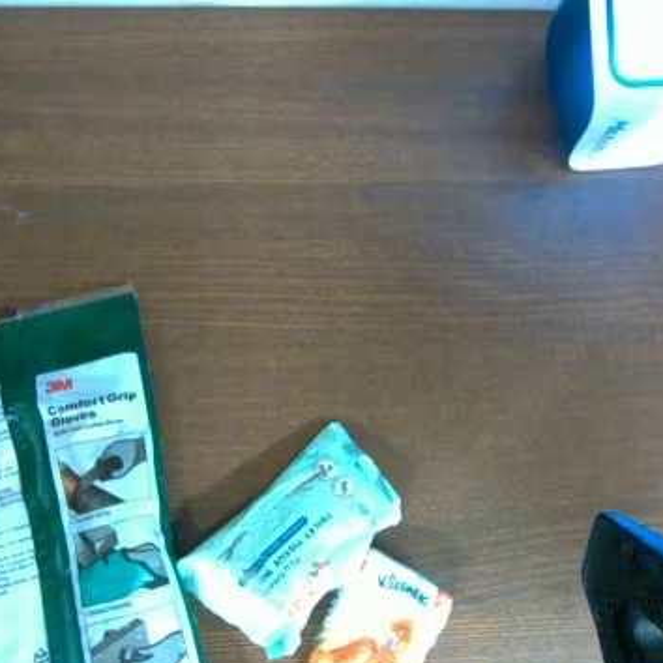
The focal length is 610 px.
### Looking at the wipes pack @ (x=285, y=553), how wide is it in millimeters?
I'd say 62 mm.

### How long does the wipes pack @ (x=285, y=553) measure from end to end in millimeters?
115 mm end to end.

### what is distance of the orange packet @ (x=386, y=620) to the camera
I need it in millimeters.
About 325 mm.

